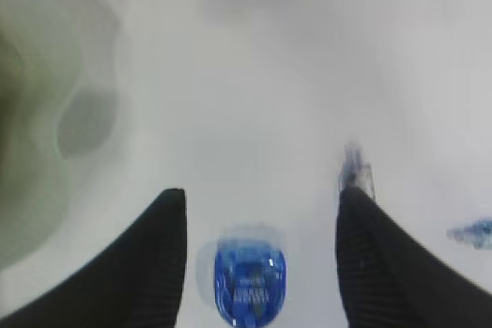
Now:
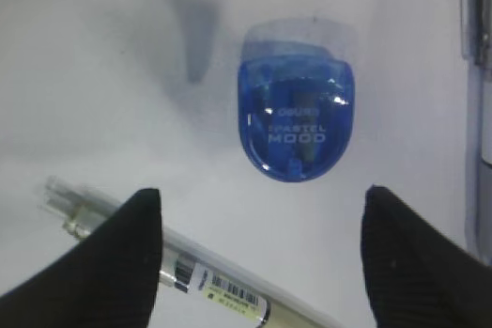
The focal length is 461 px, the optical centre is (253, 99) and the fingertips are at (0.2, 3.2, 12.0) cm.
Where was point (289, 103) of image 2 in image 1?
[246, 275]
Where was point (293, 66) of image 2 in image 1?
[248, 252]
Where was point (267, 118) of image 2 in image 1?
[233, 286]
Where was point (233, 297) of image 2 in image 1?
out of view
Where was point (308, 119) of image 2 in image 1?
[258, 286]
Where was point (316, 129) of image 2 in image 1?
[263, 292]
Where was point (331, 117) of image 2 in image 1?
[272, 285]
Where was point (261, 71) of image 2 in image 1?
[229, 255]
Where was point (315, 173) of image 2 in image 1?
[263, 325]
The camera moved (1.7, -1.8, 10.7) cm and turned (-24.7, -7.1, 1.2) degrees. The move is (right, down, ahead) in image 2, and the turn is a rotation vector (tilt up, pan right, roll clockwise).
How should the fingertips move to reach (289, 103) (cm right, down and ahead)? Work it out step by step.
Same point in image 1: (246, 275)
Lens distortion: small
With the camera's turn undone = (246, 275) rotated by (24.7, 7.1, -1.2) degrees = (304, 68)
Parallax in y = 68 - 103 = -35 px
Pixels from centre = 68 - 99 = -31 px
Depth = (focal length * move down - pixels from centre * move ahead) / parallax = (461 * (-1.8) - (-31) * 10.7) / (-35) = (-829.8 - (-331.7)) / (-35) = -498.1 / (-35) = 14.2 cm
Right of the camera = (x - centre x) * depth / focal length = (289 - 253) * 14.2 / 461 = 1.1 cm
Down from the camera = (y - centre y) * depth / focal length = (103 - 99) * 14.2 / 461 = 0.1 cm
Offset = (right, down, depth) - fingertips = (1.1, 0.1, 14.2) - (0.2, 3.2, 12.0) = (0.9, -3.1, 2.2) cm
Between the fingers? no
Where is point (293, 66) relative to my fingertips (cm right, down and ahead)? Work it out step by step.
Same point in image 1: (248, 252)
Lens distortion: small
With the camera's turn undone = (248, 252) rotated by (24.7, 7.1, -1.2) degrees = (306, 47)
Parallax in y = 47 - 66 = -19 px
Pixels from centre = 47 - 99 = -52 px
Depth = (focal length * move down - pixels from centre * move ahead) / parallax = (461 * (-1.8) - (-52) * 10.7) / (-19) = (-829.8 - (-556.4)) / (-19) = -273.4 / (-19) = 14.4 cm
Right of the camera = (x - centre x) * depth / focal length = (293 - 253) * 14.4 / 461 = 1.2 cm
Down from the camera = (y - centre y) * depth / focal length = (66 - 99) * 14.4 / 461 = -1.0 cm
Offset = (right, down, depth) - fingertips = (1.2, -1.0, 14.4) - (0.2, 3.2, 12.0) = (1.0, -4.2, 2.4) cm
Between the fingers? no
